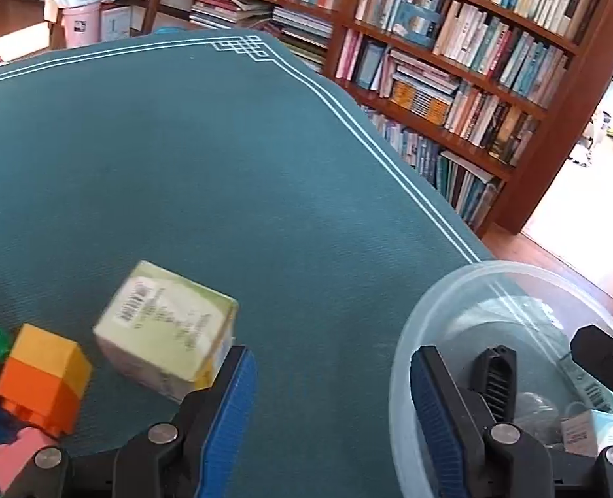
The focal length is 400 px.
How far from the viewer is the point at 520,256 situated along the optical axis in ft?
4.700

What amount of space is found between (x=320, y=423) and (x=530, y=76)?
126.6 centimetres

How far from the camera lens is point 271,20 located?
56.40 inches

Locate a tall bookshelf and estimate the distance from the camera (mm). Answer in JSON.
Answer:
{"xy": [434, 33], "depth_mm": 1146}

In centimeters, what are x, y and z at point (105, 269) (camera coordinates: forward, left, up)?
(21.4, 11.7, -1.2)

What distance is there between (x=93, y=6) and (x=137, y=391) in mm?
2602

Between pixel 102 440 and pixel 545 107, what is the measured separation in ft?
4.419

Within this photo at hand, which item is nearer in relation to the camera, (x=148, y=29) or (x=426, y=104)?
(x=426, y=104)

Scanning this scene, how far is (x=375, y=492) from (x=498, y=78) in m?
1.300

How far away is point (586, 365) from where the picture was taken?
0.137m

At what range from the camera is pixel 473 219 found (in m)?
1.414

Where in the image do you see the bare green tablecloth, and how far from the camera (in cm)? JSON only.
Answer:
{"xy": [180, 183], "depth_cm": 27.3}

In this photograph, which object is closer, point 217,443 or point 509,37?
point 217,443

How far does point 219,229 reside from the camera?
252 millimetres

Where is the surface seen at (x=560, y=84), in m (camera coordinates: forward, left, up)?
(0.967, -0.762, 0.505)

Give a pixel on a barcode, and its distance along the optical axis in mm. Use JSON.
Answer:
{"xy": [136, 302], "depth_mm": 161}

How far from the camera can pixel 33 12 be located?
258.0 cm

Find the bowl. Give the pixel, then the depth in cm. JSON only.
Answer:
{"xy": [405, 340], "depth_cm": 18.8}

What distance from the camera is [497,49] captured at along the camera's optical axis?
106.1 cm

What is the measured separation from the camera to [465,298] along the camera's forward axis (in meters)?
0.223

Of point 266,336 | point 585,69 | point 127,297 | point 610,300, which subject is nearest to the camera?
point 127,297
